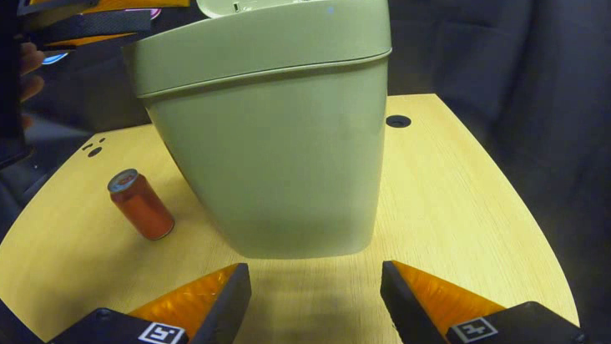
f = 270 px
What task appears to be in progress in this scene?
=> A gripper appears to be working near a large green bin and a can, possibly to throw the can away.
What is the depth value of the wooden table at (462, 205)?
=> Roughly 323 mm.
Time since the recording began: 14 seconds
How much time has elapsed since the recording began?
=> 14 seconds
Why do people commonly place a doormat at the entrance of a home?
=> A doormat allows people to wipe dirt and moisture from their shoes before they enter.
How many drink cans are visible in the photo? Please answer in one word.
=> One
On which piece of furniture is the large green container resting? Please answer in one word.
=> Table
